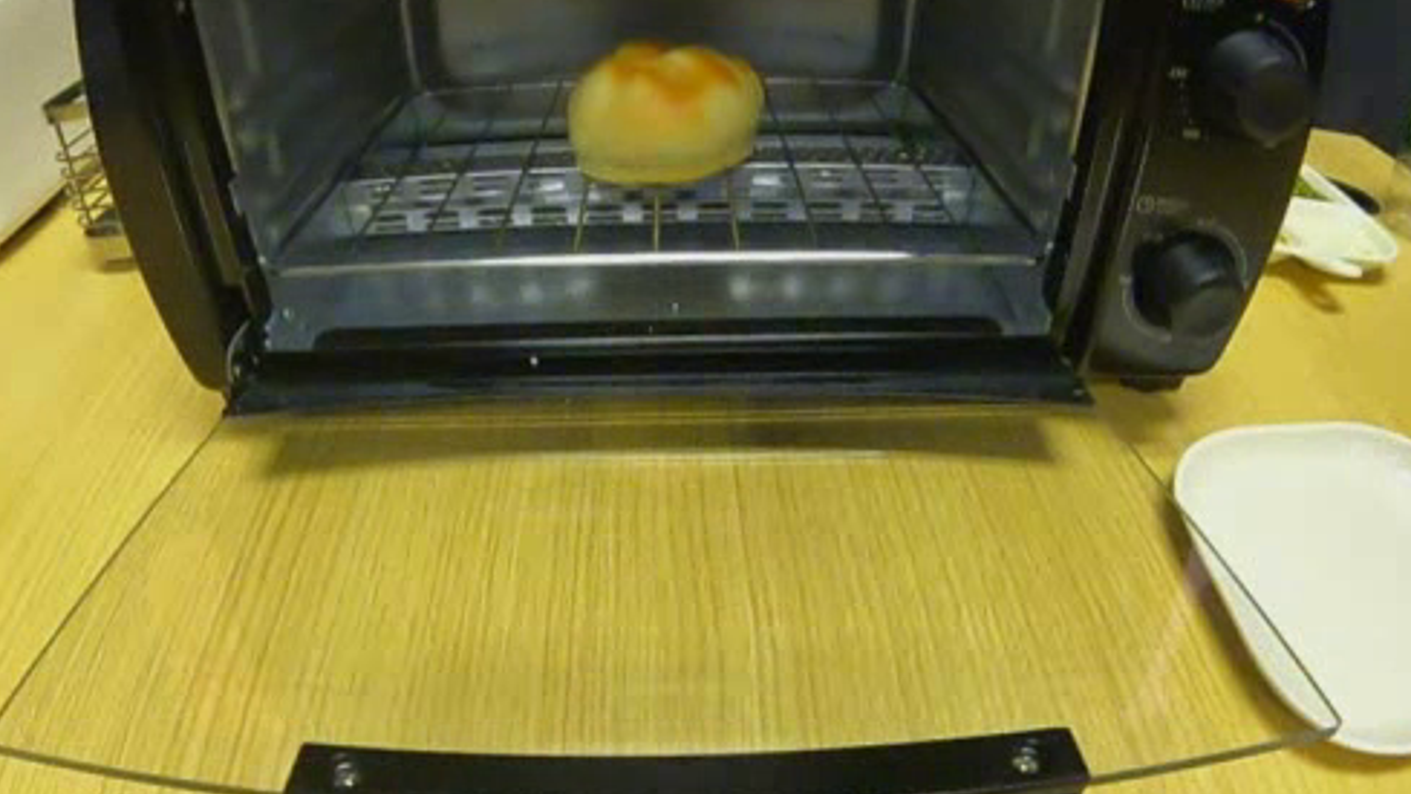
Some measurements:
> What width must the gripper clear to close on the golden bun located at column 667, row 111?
6.3 cm.
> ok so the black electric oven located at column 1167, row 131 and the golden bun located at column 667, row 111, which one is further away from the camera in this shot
The golden bun.
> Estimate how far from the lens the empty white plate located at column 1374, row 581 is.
20.9 cm.
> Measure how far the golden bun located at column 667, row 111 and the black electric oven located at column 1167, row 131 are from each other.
15.0 cm.
